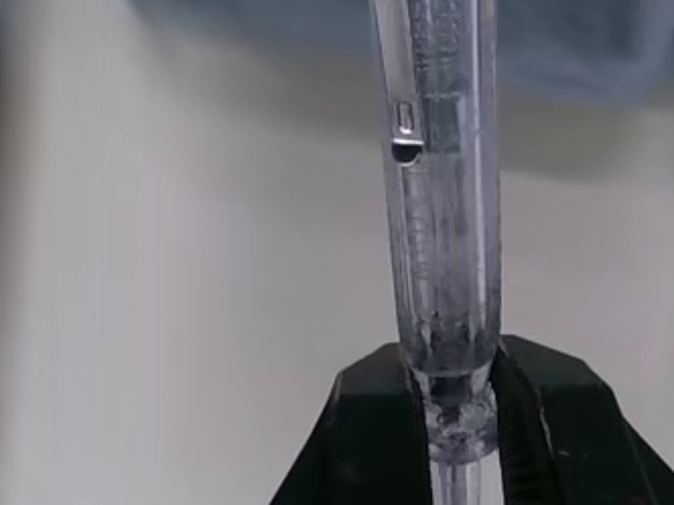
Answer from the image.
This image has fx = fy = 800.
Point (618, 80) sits 6.2 inches from the camera.
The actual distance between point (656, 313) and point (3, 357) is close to 6.0 inches.
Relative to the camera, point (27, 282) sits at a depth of 7.5 inches.
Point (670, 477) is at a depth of 2.6 inches.
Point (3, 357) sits 7.6 inches from the camera.
